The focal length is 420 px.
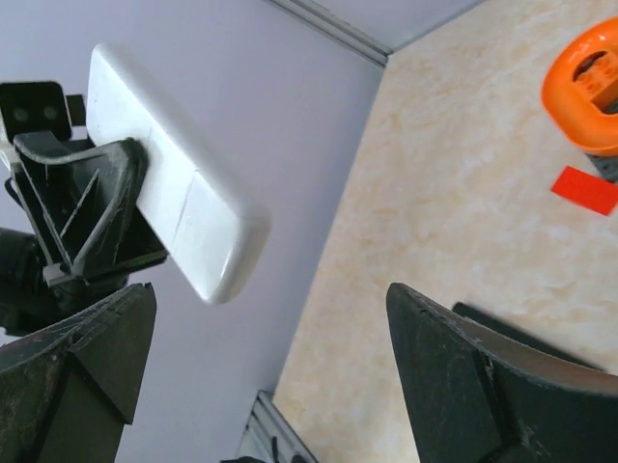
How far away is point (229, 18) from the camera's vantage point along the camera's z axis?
2.490 ft

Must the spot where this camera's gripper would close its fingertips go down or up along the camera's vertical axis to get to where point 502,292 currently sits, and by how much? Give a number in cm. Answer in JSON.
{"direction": "down", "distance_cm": 4.0}

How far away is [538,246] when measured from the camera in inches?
16.16

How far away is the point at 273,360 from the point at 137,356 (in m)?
0.739

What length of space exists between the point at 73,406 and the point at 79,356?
0.41 inches

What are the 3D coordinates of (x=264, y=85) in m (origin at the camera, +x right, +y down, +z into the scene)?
(-0.087, -0.279, 0.793)

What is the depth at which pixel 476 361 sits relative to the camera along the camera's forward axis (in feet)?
0.281

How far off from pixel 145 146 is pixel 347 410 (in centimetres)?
50.0

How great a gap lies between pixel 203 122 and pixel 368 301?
1.416 feet

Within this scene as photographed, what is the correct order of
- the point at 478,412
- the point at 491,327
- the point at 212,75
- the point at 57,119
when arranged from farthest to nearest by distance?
1. the point at 212,75
2. the point at 491,327
3. the point at 57,119
4. the point at 478,412

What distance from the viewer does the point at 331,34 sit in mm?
836

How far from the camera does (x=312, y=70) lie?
2.734 feet

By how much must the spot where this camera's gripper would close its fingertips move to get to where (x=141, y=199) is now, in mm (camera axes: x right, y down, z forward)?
(-63, -36, 40)

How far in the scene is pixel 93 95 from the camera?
197mm

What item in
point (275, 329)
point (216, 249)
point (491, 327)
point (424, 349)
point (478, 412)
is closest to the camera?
point (478, 412)

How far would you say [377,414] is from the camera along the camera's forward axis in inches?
20.42

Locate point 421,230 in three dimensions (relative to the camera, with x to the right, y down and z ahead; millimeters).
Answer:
(148, -2, 567)

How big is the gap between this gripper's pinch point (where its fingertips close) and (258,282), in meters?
0.670

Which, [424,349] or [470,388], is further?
[424,349]

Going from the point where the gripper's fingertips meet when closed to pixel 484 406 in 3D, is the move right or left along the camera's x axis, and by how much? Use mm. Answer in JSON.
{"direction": "right", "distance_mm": 48}

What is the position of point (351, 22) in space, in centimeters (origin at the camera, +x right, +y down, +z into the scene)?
(8.1, -40.4, 81.4)

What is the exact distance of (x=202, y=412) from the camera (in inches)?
30.51

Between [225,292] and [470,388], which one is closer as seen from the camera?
[470,388]

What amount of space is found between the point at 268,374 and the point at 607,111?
2.247 feet

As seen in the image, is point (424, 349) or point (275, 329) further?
point (275, 329)

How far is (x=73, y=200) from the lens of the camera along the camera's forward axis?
225mm

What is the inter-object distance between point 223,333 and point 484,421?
0.747 m
